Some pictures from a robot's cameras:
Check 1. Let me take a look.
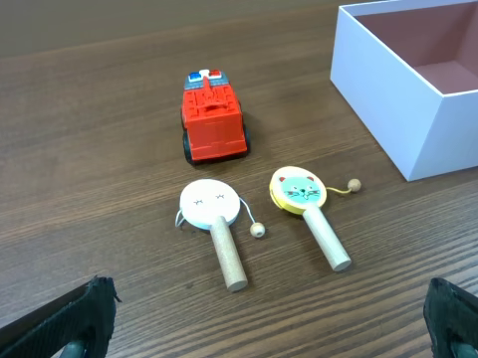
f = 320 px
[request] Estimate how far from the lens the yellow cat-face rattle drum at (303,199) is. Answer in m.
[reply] About 0.265 metres.
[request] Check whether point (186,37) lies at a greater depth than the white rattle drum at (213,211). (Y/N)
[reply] Y.
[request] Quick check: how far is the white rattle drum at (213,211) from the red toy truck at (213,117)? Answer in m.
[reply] About 0.077 metres.
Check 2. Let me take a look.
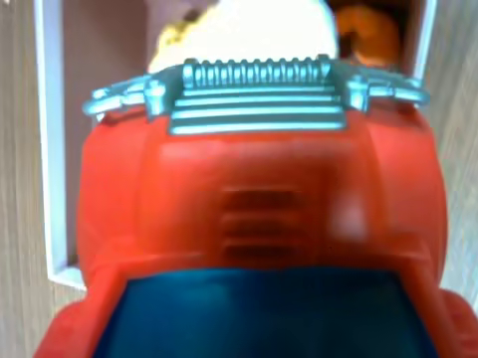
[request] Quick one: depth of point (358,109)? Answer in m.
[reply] About 0.070 metres.
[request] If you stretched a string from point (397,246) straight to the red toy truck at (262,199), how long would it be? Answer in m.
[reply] About 0.030 metres.
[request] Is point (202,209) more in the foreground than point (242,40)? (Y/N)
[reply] Y.
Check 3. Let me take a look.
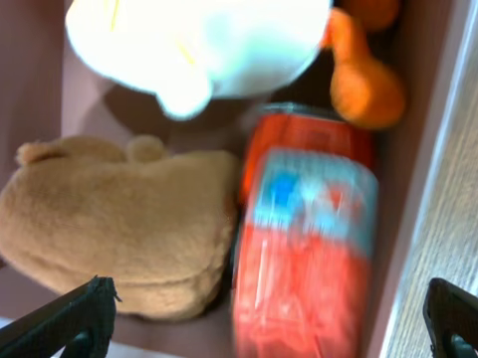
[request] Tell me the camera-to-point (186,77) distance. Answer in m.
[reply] About 0.137 metres.
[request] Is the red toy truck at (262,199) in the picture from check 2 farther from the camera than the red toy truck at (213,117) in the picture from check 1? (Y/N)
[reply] N.
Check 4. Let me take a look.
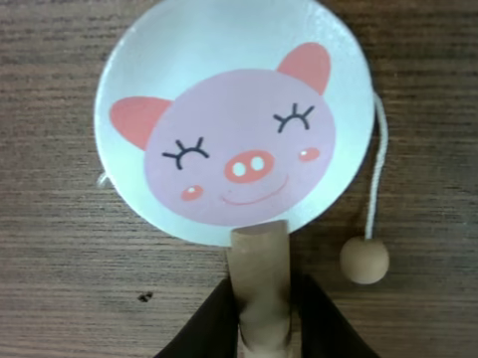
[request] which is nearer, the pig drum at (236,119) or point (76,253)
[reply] The pig drum at (236,119).
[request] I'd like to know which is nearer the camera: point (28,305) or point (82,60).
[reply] Point (82,60).
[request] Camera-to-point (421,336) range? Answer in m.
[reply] About 0.099 metres.
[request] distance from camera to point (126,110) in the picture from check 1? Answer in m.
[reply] About 0.405 metres.
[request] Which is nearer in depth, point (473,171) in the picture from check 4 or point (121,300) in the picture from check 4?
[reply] Point (473,171) in the picture from check 4.
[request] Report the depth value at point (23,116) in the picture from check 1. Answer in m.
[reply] About 0.415 metres.
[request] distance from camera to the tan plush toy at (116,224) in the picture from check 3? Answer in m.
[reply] About 0.133 metres.
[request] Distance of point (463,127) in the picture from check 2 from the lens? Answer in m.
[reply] About 0.194 metres.
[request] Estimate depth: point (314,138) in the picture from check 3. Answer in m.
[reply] About 0.129 metres.
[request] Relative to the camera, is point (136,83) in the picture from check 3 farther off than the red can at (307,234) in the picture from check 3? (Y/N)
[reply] Y.
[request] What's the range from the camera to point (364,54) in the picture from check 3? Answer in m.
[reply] About 0.123 metres.
